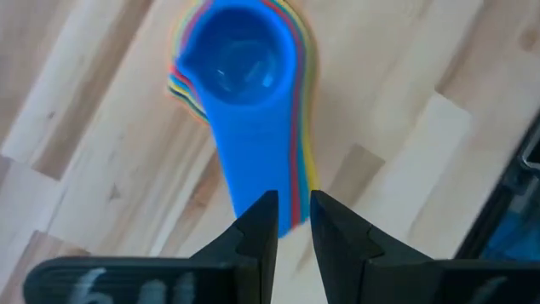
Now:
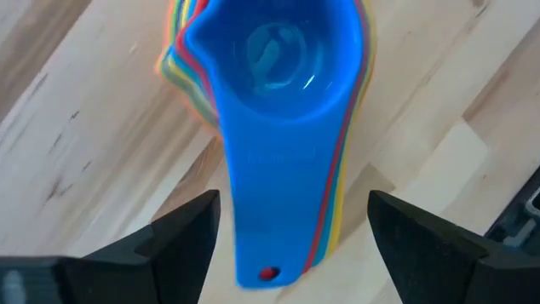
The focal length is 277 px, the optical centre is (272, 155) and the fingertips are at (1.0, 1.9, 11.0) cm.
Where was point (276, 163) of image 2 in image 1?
[250, 138]
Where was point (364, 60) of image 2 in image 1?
[301, 55]
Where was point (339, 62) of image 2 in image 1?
[281, 63]
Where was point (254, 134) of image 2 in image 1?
[230, 120]
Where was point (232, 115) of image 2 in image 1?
[215, 109]
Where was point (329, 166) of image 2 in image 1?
[289, 136]
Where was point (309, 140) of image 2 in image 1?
[270, 119]
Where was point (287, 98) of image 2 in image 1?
[252, 93]
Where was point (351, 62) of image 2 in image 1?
[289, 58]
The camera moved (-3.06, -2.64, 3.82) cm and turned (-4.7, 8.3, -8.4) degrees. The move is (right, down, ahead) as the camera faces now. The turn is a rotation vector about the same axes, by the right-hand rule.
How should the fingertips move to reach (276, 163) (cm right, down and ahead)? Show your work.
In image 1: (250, 138)
Lens distortion: small
With the camera's turn undone = (250, 138) rotated by (4.7, -8.3, 8.4) degrees = (213, 108)
Shift in x = 213 - 276 = -63 px
Pixels from centre = 213 - 272 = -59 px
Depth = (focal length * move right - pixels from centre * move ahead) / shift = (277 * (-3.06) - (-59) * 3.82) / (-63) = (-847.62 - (-225.38)) / (-63) = -622.24 / (-63) = 9.9 cm
Right of the camera = (x - centre x) * depth / focal length = (276 - 272) * 9.9 / 277 = 0.1 cm
Down from the camera = (y - centre y) * depth / focal length = (163 - 155) * 9.9 / 277 = 0.3 cm
Offset = (right, down, depth) - fingertips = (0.1, 0.3, 9.9) - (1.0, 1.9, 11.0) = (-0.9, -1.6, -1.1) cm
If I closed now, would that point be between the fingertips? no
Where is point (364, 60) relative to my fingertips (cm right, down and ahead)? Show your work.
In image 1: (301, 55)
Lens distortion: small
With the camera's turn undone = (301, 55) rotated by (4.7, -8.3, 8.4) degrees = (278, 32)
Shift in x = 278 - 364 = -86 px
Pixels from centre = 278 - 272 = 6 px
Depth = (focal length * move right - pixels from centre * move ahead) / shift = (277 * (-3.06) - 6 * 3.82) / (-86) = (-847.62 - 22.92) / (-86) = -870.54 / (-86) = 10.1 cm
Right of the camera = (x - centre x) * depth / focal length = (364 - 272) * 10.1 / 277 = 3.4 cm
Down from the camera = (y - centre y) * depth / focal length = (60 - 155) * 10.1 / 277 = -3.5 cm
Offset = (right, down, depth) - fingertips = (3.4, -3.5, 10.1) - (1.0, 1.9, 11.0) = (2.4, -5.4, -0.9) cm
If I closed now, would that point be between the fingertips? no
